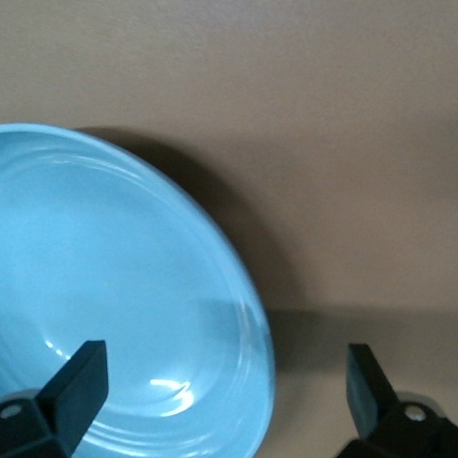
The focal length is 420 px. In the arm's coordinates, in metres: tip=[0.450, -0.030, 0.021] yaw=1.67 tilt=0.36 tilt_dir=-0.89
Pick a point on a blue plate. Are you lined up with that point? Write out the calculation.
Blue plate: at (55, 243)
Going straight down, the gripper lands at: (243, 330)
Error right in the image ≈ -0.101 m
Error up in the image ≈ 0.026 m
Image right, in the arm's axes = (cos(yaw), sin(yaw)) = (cos(1.67), sin(1.67)) = (-0.099, 0.995)
Image up, in the arm's axes = (-sin(yaw), cos(yaw)) = (-0.995, -0.099)
Move = error right × image right + error up × image up = -0.101 × (-0.099, 0.995) + 0.026 × (-0.995, -0.099) = (-0.016, -0.103) m
Target = tip + move = (0.450, -0.030) + (-0.016, -0.103) = (0.434, -0.133) m
Length of the move = √((-0.016)² + (-0.103)²) = 0.104 m
Lined up (within 0.02 m)? 0.104 ≥ 0.02, so no
